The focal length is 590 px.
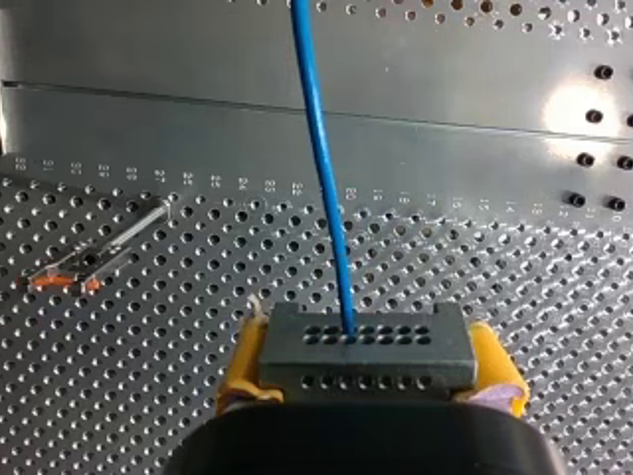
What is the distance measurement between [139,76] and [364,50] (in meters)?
0.157

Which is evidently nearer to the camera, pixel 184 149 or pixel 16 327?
pixel 184 149

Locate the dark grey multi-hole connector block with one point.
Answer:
[368, 343]

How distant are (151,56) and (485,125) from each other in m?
0.238

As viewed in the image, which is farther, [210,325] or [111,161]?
[210,325]

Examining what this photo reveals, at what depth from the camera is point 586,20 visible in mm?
398

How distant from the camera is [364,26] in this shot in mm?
409

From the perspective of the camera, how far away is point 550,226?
43.9cm

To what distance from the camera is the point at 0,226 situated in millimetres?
464

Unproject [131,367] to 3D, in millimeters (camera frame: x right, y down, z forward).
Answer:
(-149, 105, 491)

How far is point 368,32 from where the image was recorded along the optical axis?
410 millimetres

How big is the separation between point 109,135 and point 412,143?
217mm

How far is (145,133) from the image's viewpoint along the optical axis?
439 millimetres

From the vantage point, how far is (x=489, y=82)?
0.413 m

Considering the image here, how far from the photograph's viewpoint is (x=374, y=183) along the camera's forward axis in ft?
1.438

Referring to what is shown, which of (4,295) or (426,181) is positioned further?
(4,295)

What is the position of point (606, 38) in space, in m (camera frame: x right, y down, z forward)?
(0.198, -0.136, 0.400)

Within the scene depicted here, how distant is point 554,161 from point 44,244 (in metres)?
0.384

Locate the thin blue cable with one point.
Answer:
(323,157)
